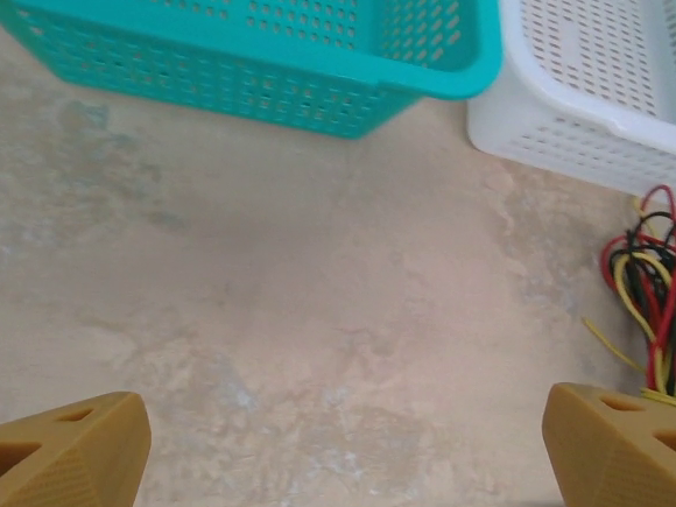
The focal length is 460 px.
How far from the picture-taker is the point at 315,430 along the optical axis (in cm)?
24.0

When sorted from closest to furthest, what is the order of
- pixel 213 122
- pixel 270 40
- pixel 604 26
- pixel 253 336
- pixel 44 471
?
pixel 44 471, pixel 270 40, pixel 253 336, pixel 213 122, pixel 604 26

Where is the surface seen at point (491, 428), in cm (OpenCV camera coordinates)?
(8.9, 10.2, 26.5)

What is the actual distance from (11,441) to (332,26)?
0.32 meters

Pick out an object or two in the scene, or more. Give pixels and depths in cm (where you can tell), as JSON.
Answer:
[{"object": "teal basket", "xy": [319, 48], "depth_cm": 18.5}, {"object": "white basket", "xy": [588, 93]}, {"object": "cables", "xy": [657, 303]}]

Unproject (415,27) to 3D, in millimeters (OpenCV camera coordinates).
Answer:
(48, -139, 275)

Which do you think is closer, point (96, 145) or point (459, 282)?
point (96, 145)

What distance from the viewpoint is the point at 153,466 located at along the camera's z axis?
0.707ft

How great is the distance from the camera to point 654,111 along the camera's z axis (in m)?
0.39

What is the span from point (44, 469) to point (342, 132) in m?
0.25

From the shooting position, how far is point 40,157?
0.805 ft

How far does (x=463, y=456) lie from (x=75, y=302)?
0.22 meters

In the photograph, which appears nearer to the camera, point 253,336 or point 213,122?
point 253,336

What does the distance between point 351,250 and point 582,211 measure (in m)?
0.19

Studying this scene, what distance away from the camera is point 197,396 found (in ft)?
0.75

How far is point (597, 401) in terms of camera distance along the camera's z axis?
0.08 metres

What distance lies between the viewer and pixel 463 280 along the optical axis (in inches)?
11.44

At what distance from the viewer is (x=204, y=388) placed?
0.23 metres
